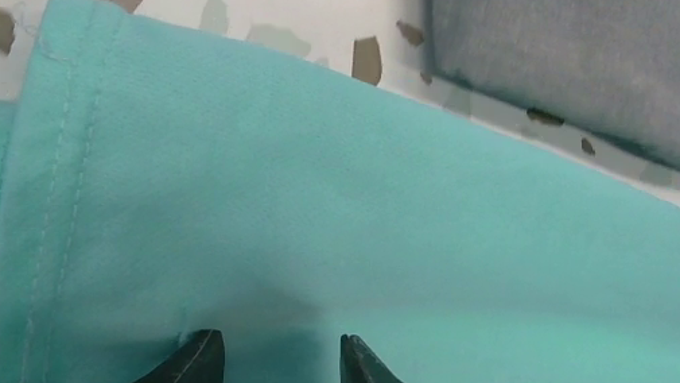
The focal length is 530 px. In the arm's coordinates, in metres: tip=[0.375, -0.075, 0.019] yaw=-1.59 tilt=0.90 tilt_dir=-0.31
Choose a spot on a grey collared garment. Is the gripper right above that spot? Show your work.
Grey collared garment: pixel (601, 31)
Going straight down, the gripper lands at: (272, 342)
Offset right in the image: about 0.105 m
Offset up in the image: about 0.099 m
Image right, in the arm's axes = (cos(yaw), sin(yaw)) = (cos(-1.59), sin(-1.59)) = (-0.019, -1.000)
Image up, in the arm's axes = (-sin(yaw), cos(yaw)) = (1.000, -0.019)
Move = offset right * image right + offset up * image up = 0.105 * (-0.019, -1.000) + 0.099 * (1.000, -0.019) = (0.097, -0.107) m
Goal = tip + move = (0.375, -0.075) + (0.097, -0.107) = (0.472, -0.182) m
Distance to move = sqrt(0.097^2 + (-0.107)^2) = 0.144 m
Lined up (within 0.02 m)? 0.144 >= 0.02, so no
